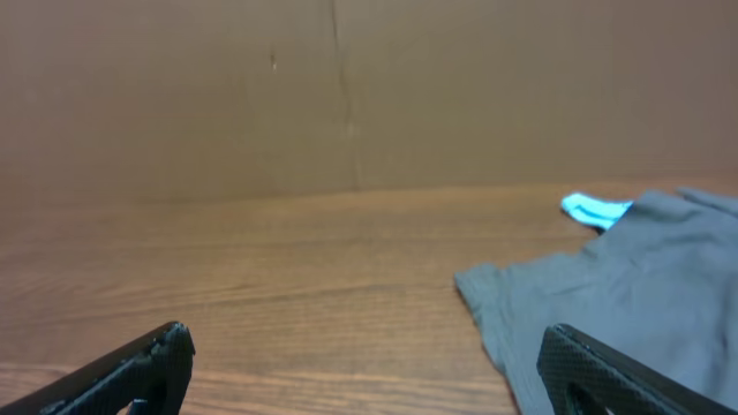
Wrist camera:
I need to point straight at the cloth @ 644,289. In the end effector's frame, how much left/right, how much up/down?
25 cm to the right and 14 cm down
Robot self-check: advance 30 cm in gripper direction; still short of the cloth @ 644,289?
No
